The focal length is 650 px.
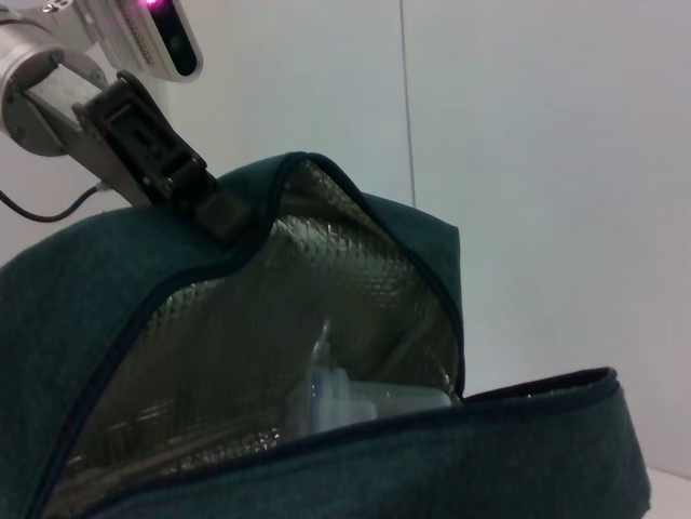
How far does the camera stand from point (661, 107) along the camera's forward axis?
405mm

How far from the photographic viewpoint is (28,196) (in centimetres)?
104.3

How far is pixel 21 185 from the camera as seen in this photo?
103.6 centimetres

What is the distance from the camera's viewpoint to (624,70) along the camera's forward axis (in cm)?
41.6

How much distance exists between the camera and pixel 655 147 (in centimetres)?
41.4

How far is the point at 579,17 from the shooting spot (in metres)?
0.429

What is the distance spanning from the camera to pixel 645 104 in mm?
412
